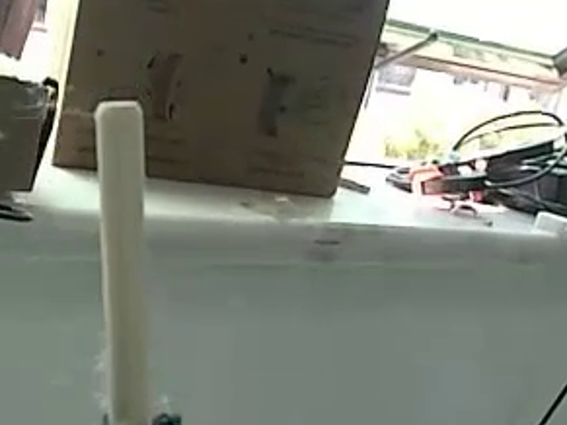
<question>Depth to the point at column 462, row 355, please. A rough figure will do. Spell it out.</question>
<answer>six hundred forty-nine millimetres</answer>
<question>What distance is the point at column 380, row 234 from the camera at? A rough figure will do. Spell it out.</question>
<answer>five hundred fifty-four millimetres</answer>
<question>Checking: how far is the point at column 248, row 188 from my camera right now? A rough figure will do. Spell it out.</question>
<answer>five hundred fifty-two millimetres</answer>
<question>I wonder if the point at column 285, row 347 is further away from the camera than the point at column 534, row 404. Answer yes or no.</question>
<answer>no</answer>
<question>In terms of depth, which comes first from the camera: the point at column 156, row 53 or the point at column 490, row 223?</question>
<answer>the point at column 156, row 53</answer>
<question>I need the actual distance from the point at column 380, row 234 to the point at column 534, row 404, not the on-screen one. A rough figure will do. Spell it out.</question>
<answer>two hundred fifty-eight millimetres</answer>
